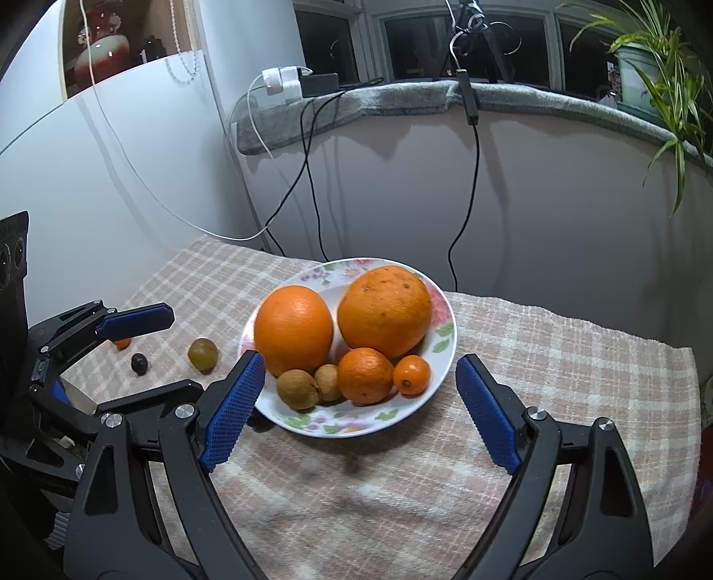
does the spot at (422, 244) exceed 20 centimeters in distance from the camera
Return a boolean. true
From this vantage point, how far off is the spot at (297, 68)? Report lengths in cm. roughly 36.7 centimeters
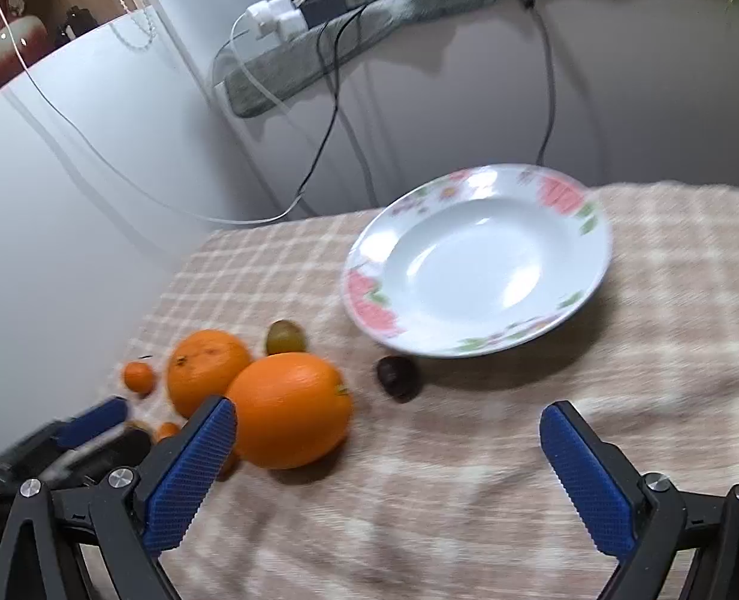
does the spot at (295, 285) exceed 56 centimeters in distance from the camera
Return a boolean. false
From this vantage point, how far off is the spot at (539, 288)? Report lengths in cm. roughly 20.7 centimeters
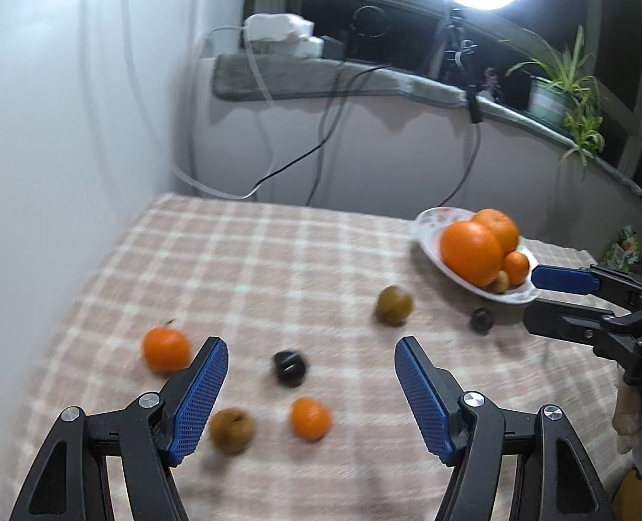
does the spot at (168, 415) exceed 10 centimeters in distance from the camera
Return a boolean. false
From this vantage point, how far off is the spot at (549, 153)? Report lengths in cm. roughly 45.9 centimeters
